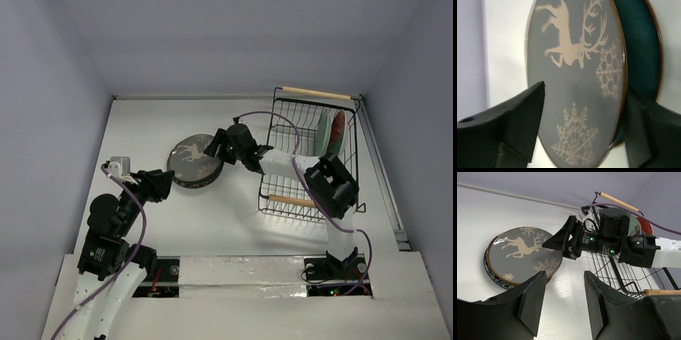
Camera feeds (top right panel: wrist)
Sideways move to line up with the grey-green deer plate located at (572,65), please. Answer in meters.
0.013 left
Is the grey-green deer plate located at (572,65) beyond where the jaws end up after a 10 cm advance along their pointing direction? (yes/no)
no
